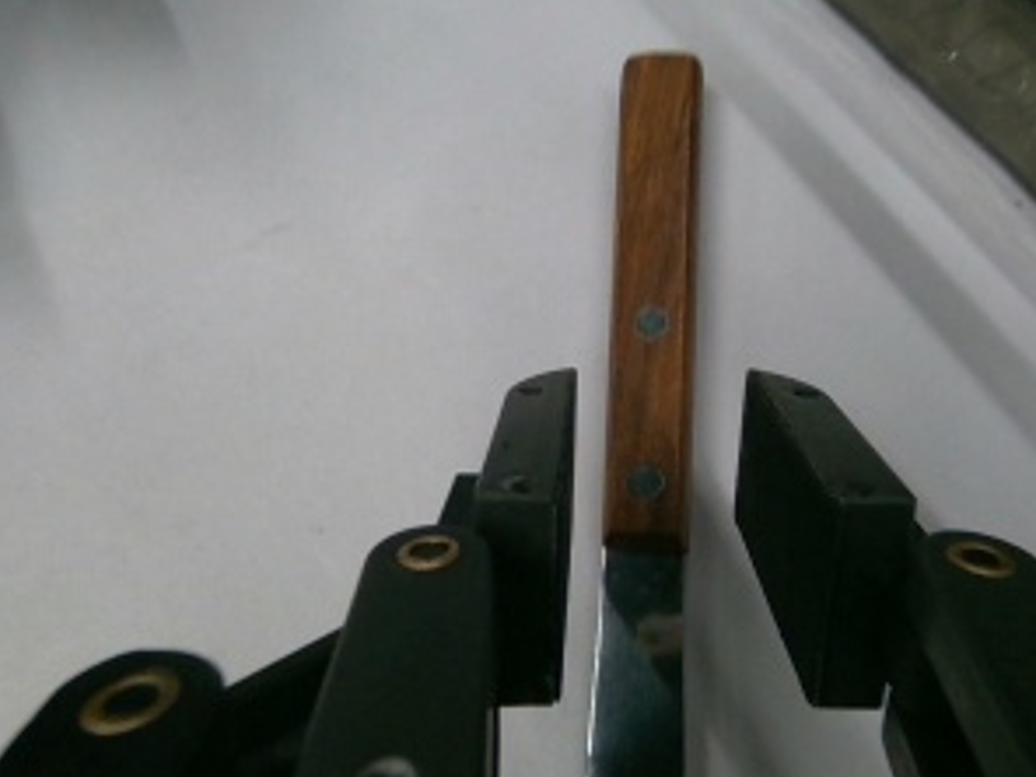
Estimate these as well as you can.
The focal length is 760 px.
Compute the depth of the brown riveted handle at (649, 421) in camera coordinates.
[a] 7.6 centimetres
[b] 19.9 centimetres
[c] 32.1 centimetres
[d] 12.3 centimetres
[d]
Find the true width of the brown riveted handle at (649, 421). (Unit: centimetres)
1.3 centimetres
